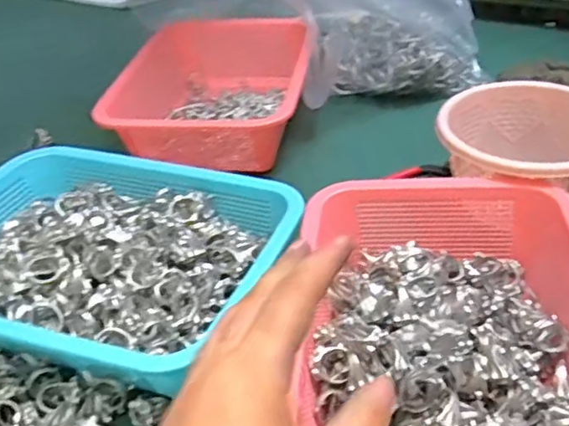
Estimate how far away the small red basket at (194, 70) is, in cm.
68.3
